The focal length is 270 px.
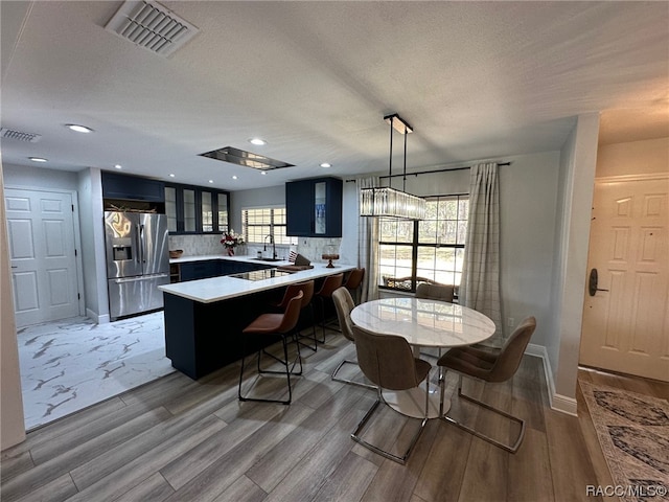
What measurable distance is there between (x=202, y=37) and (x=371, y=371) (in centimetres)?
211

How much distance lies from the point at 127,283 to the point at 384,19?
16.7 ft

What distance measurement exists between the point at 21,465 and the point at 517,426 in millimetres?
3391

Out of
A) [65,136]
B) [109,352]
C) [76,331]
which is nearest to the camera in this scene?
[65,136]

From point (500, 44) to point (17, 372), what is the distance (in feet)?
11.8

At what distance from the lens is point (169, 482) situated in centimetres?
161

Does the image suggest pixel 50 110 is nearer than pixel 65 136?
Yes

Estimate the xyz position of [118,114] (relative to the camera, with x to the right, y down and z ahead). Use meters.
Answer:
(-1.66, -1.05, 2.11)

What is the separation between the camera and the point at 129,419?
2123mm

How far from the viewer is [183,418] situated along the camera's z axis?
214cm

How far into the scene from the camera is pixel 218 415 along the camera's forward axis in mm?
2186

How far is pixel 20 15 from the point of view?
1.12 m

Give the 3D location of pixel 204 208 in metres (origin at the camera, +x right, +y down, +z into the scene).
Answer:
(-2.82, -0.92, 5.95)

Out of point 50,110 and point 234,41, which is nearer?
point 234,41

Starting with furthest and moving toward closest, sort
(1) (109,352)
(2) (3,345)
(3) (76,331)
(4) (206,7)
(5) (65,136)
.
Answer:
(3) (76,331) → (1) (109,352) → (5) (65,136) → (2) (3,345) → (4) (206,7)

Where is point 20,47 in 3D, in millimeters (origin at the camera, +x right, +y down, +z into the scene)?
(-1510, -977, 1321)

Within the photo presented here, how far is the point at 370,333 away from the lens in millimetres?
1772

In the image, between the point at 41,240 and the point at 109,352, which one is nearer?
the point at 109,352

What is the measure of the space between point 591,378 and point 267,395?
3.25 meters

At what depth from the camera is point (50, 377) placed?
106 inches

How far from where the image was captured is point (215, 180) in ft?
16.7

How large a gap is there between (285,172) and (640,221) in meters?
4.20

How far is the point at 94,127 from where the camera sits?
7.80 feet
